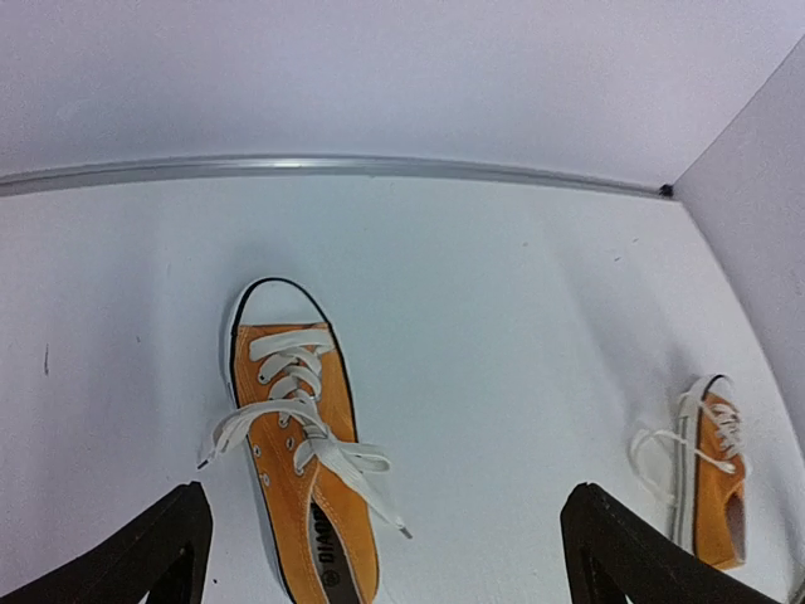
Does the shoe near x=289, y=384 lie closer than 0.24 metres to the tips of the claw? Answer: yes
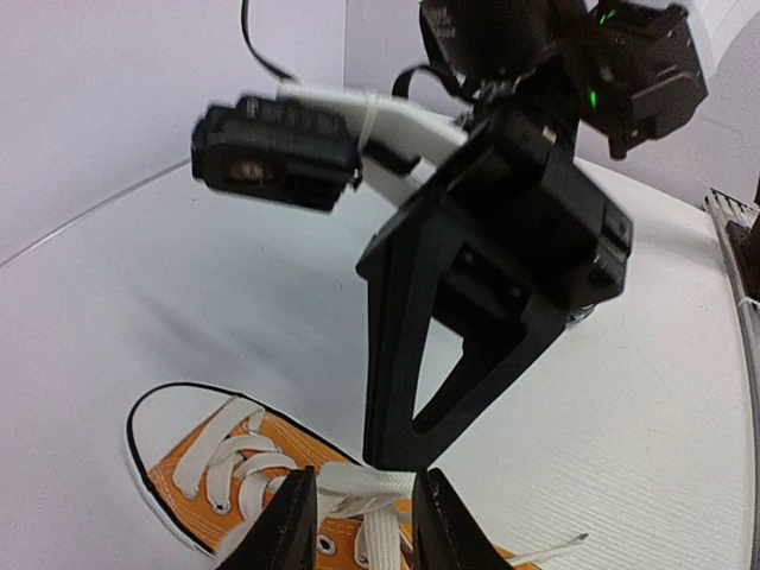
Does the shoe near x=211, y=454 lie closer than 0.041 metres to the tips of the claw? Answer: no
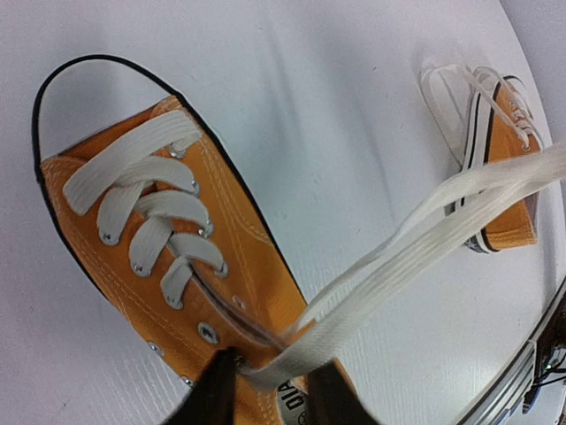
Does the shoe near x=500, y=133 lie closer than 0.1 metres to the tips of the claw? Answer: no
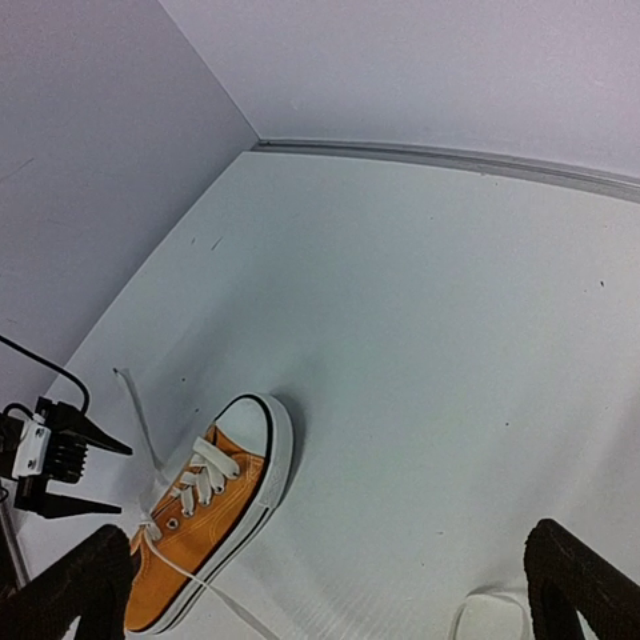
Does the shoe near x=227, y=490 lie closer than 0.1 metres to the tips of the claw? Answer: no
